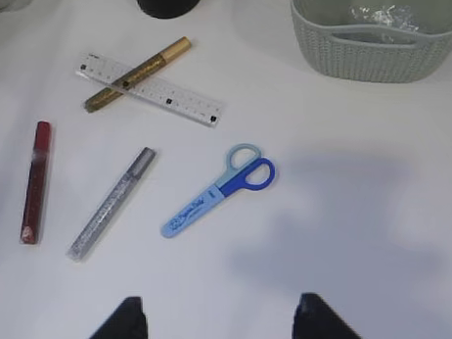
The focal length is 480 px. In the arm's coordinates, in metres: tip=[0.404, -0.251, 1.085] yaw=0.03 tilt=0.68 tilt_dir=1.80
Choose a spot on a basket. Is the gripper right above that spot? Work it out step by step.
Basket: at (332, 47)
Where the gripper would land: (268, 317)
Error right in the picture ≈ 0.064 m
Error up in the picture ≈ 0.223 m
Picture right, in the arm's axes = (cos(yaw), sin(yaw)) = (cos(0.03), sin(0.03)) = (1.000, 0.030)
Picture up, in the arm's axes = (-sin(yaw), cos(yaw)) = (-0.030, 1.000)
Move = error right · picture right + error up · picture up = 0.064 · (1.000, 0.030) + 0.223 · (-0.030, 1.000) = (0.057, 0.225) m
New position = tip + move = (0.404, -0.251) + (0.057, 0.225) = (0.461, -0.026) m
Length of the move = √(0.057² + 0.225²) = 0.232 m
Lined up (within 0.02 m)? 0.232 ≥ 0.02, so no
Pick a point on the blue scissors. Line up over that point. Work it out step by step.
Blue scissors: at (232, 181)
Where the gripper would land: (268, 317)
Error right in the picture ≈ -0.030 m
Error up in the picture ≈ 0.125 m
Picture right, in the arm's axes = (cos(yaw), sin(yaw)) = (cos(0.03), sin(0.03)) = (1.000, 0.030)
Picture up, in the arm's axes = (-sin(yaw), cos(yaw)) = (-0.030, 1.000)
Move = error right · picture right + error up · picture up = -0.030 · (1.000, 0.030) + 0.125 · (-0.030, 1.000) = (-0.034, 0.124) m
New position = tip + move = (0.404, -0.251) + (-0.034, 0.124) = (0.370, -0.127) m
Length of the move = √((-0.034)² + 0.124²) = 0.129 m
Lined up before moving (within 0.02 m)? 0.129 ≥ 0.02, so no
